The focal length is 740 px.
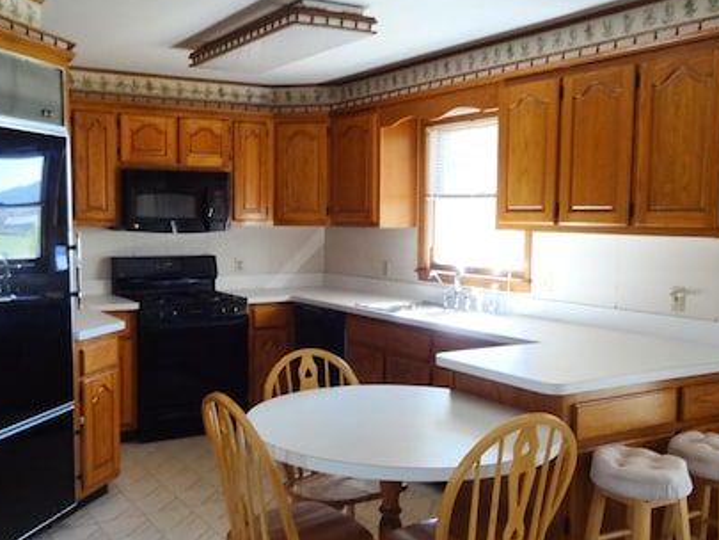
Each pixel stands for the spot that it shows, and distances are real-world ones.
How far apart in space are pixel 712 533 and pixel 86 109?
4.05 meters

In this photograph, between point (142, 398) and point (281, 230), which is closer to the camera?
point (142, 398)

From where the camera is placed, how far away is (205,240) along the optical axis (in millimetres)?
5387

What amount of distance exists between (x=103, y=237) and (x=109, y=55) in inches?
51.2

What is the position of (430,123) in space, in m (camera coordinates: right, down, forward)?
(0.44, -0.92, 4.69)

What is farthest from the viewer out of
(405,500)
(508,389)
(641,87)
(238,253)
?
(238,253)

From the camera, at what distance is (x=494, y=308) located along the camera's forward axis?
13.8 ft

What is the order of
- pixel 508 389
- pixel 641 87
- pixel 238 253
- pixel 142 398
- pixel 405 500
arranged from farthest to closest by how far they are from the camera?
pixel 238 253, pixel 142 398, pixel 405 500, pixel 641 87, pixel 508 389

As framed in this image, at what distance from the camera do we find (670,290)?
336cm

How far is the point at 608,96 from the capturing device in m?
3.28

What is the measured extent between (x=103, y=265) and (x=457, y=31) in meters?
2.83

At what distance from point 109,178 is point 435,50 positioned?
7.21 ft

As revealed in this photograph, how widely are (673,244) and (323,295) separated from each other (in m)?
2.35

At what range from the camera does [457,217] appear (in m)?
4.59

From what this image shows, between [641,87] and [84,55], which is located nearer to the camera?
[641,87]

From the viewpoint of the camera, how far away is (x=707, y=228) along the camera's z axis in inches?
115

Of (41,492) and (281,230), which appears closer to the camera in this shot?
(41,492)

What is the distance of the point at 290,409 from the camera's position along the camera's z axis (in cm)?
251

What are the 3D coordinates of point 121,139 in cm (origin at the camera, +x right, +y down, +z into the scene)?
(-154, -85, 471)

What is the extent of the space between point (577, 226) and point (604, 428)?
1123mm

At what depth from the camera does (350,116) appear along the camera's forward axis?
4975mm

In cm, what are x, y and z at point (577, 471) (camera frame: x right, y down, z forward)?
(74, 69, 256)

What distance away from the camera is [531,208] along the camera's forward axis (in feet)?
11.9
